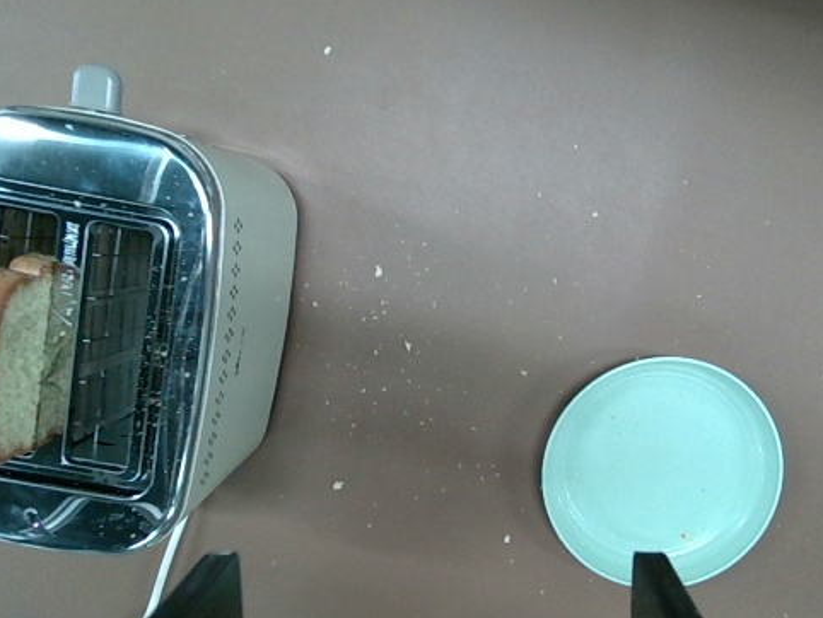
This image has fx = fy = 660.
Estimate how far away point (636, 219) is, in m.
0.54
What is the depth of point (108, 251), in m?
0.37
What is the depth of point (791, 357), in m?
0.55
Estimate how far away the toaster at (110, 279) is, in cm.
37.2
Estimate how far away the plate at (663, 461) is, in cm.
55.0
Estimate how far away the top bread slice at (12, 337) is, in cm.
33.8
